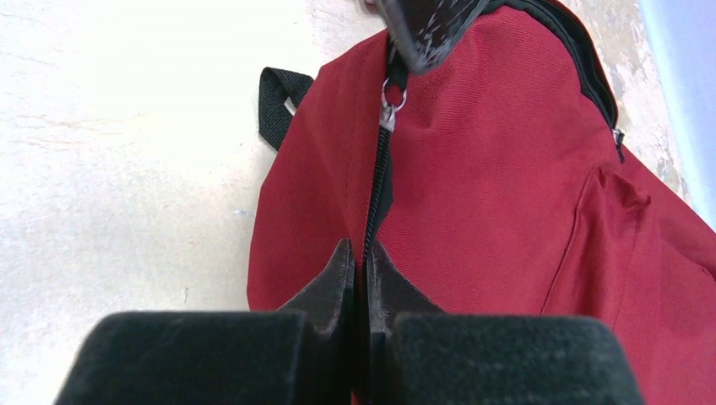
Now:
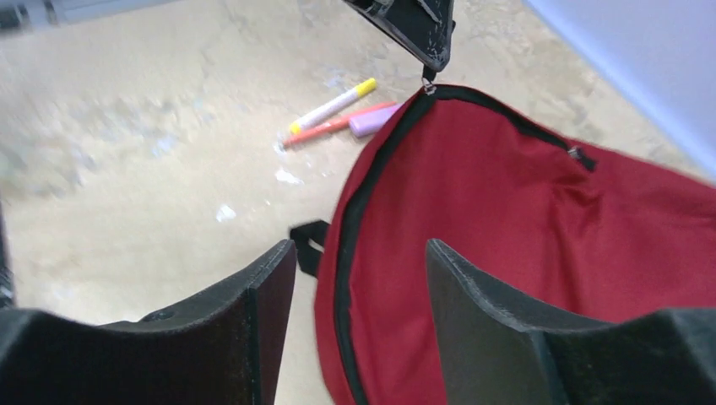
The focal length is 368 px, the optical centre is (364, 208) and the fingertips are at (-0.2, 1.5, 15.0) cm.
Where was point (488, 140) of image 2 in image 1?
[547, 84]
